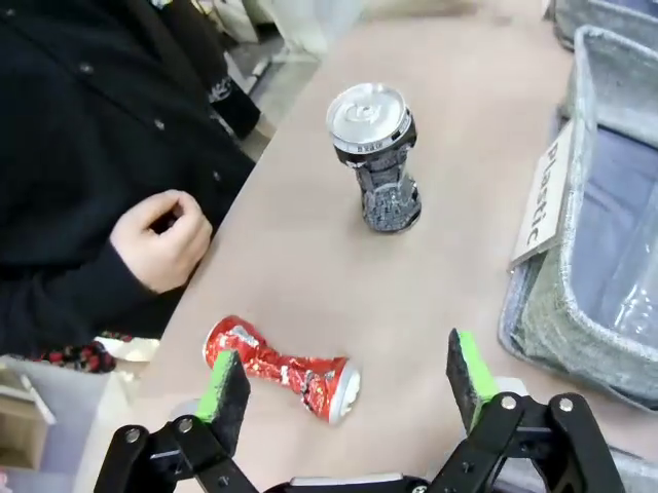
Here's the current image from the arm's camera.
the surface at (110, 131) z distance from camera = 31 cm
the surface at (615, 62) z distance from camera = 24 cm
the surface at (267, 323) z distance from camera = 33 cm
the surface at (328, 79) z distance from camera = 45 cm
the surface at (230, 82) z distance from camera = 120 cm
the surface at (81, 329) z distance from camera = 31 cm
